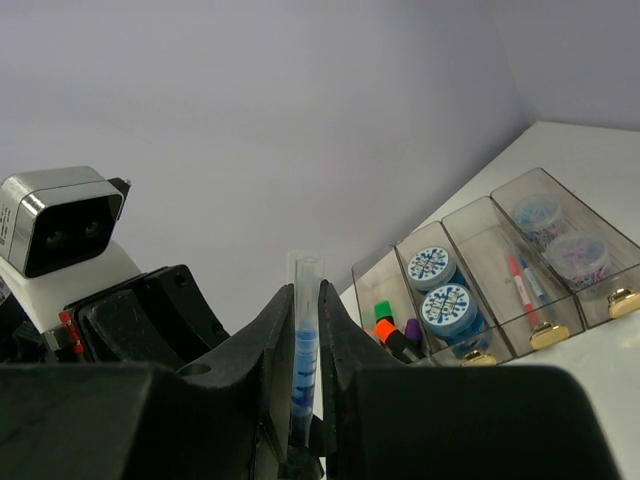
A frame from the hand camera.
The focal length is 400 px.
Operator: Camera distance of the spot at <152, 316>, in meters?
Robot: 0.187 meters.
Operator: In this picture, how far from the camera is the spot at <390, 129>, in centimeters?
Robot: 65.3 centimeters.
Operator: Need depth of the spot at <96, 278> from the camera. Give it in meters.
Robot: 0.191 meters.
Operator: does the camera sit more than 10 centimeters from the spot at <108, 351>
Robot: Yes.
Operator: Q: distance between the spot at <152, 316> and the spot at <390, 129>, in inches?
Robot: 21.7 inches.
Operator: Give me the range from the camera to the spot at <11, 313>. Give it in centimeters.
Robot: 20.5 centimeters.
